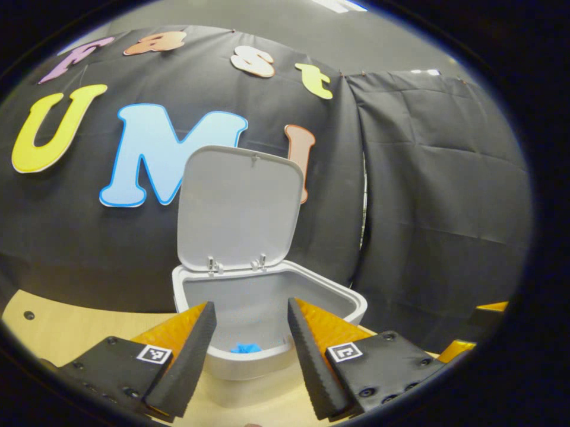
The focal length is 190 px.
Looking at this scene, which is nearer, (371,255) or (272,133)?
(272,133)

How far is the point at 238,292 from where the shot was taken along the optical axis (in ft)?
0.911

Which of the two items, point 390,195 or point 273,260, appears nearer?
point 273,260

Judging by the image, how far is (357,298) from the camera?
0.670 feet

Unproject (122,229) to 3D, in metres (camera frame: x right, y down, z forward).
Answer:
(-0.408, 0.044, 0.349)

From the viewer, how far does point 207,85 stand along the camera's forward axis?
43.4 cm

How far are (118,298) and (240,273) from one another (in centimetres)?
44.9

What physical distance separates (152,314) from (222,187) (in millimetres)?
501

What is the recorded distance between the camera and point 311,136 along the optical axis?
735 millimetres

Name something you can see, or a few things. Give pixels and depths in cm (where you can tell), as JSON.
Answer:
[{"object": "blue crumpled paper", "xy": [245, 347]}, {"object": "grey desktop bin", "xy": [334, 297], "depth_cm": 22.6}]

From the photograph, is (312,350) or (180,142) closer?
(312,350)

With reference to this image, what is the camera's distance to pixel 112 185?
1.043 feet

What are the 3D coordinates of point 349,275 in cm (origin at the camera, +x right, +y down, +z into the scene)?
(34.2, 35.1, 89.2)

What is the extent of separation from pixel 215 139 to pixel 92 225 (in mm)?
438

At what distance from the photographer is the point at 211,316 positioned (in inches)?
4.44

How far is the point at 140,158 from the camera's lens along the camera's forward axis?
0.357 meters

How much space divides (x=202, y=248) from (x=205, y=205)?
7.4 centimetres

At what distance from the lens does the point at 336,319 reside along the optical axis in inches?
3.98
